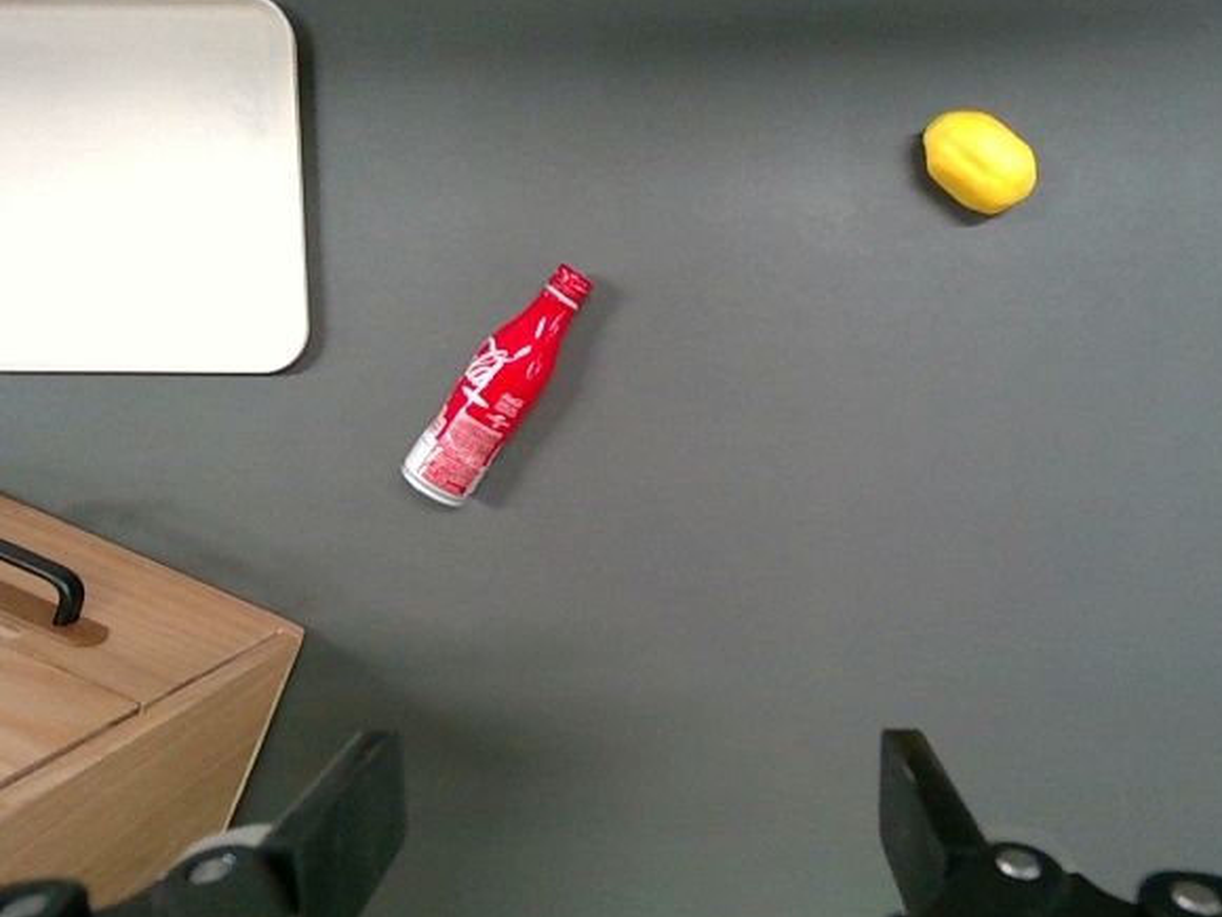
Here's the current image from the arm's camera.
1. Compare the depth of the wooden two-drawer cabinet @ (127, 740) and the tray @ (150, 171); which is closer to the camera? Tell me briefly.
The wooden two-drawer cabinet.
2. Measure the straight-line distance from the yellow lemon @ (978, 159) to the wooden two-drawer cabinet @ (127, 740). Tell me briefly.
approx 24.9 in
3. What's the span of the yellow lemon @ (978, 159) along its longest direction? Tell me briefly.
I'd guess 3.3 in.
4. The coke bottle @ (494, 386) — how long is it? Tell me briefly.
Around 7.5 in, longest side.
